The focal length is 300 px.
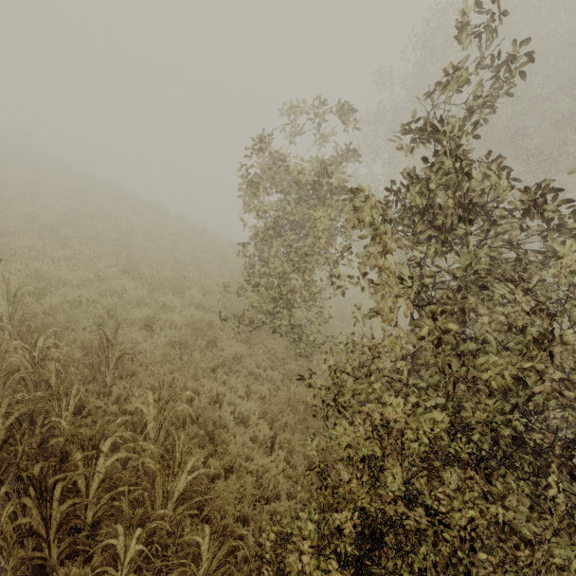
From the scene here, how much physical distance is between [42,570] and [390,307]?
4642 mm

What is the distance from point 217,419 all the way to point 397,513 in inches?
139

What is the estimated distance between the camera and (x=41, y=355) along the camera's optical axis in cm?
450

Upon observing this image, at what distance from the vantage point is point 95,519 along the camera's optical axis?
3742mm

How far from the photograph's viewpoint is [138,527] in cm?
303

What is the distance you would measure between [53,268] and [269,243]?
6.17m

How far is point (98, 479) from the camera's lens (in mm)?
3381

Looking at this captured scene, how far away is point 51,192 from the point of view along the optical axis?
14.9 meters

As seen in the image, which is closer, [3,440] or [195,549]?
[195,549]

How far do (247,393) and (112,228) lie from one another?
10845 mm

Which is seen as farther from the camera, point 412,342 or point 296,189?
point 296,189

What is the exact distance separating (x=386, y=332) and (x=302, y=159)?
4.09 metres

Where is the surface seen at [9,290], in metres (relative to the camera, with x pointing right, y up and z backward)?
(-5.09, -0.05, -5.50)

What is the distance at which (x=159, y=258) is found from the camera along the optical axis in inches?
449

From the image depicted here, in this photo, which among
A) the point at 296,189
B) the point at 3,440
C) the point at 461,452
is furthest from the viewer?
the point at 296,189

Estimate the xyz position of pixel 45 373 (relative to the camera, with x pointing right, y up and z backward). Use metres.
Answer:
(-3.69, -1.31, -4.57)

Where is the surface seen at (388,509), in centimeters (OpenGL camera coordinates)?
(76, -166, -225)

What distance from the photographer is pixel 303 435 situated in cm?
581

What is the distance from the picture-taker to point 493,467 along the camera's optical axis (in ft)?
10.5

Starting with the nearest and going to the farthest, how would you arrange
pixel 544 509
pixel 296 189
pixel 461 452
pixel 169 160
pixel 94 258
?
pixel 461 452, pixel 544 509, pixel 296 189, pixel 94 258, pixel 169 160

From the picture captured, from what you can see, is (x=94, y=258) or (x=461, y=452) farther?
(x=94, y=258)

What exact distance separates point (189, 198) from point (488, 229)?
106ft
